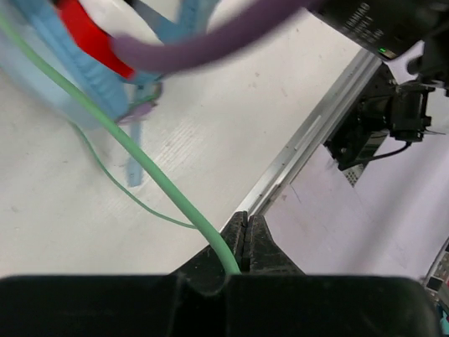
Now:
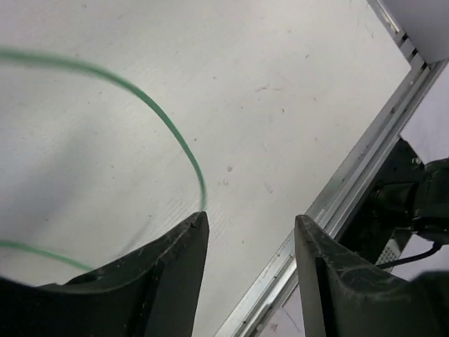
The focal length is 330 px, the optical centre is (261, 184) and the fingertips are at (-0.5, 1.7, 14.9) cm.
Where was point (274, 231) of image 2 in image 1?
[285, 126]
